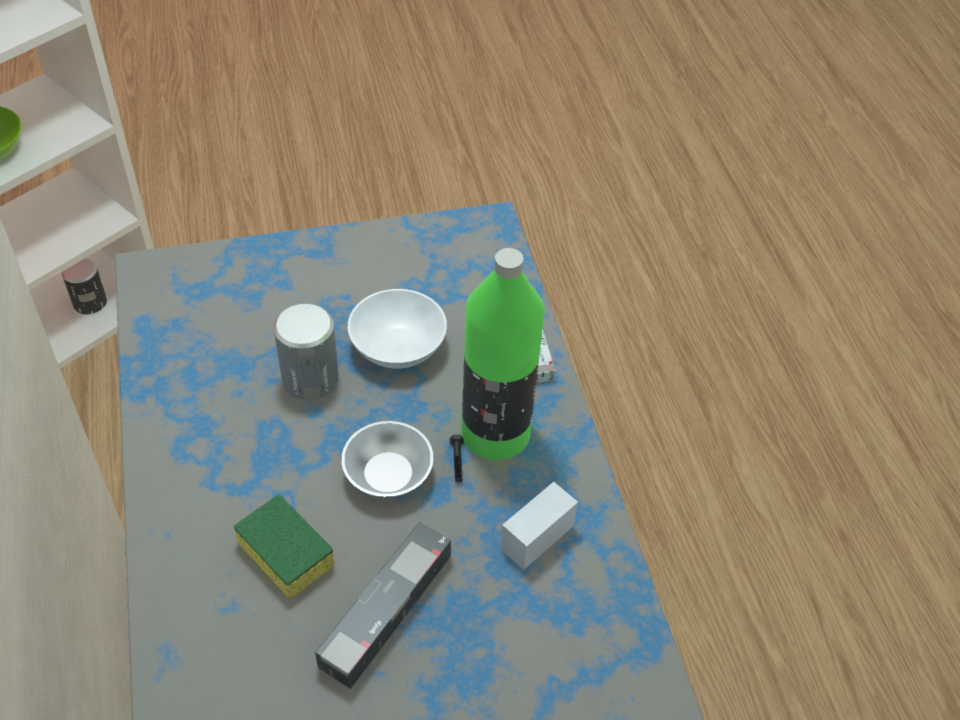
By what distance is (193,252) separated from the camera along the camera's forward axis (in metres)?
1.612

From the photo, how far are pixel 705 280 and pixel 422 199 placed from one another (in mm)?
724

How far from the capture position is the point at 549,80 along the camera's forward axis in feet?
10.257

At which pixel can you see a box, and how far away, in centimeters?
(383, 605), 122.2 centimeters

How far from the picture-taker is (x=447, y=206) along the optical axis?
2778 mm

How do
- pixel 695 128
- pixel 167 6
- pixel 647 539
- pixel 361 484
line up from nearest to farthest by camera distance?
pixel 361 484 < pixel 647 539 < pixel 695 128 < pixel 167 6

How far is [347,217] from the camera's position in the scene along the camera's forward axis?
8.988 feet

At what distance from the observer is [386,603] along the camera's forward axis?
1224 mm

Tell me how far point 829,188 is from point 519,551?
6.311 feet

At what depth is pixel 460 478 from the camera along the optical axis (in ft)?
4.470

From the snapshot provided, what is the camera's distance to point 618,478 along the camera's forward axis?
2272 millimetres

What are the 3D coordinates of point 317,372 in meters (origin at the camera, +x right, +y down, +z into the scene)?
(-0.204, 0.016, 1.406)

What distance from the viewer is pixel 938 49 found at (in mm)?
3290

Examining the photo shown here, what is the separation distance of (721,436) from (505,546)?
3.787 ft

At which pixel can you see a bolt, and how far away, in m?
(456, 445), 1.393 m

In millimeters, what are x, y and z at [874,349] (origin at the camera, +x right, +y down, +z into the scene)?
(890, -24, 2522)

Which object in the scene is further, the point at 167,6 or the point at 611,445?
the point at 167,6

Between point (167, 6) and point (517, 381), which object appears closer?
point (517, 381)

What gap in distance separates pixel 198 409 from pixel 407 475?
0.288 meters
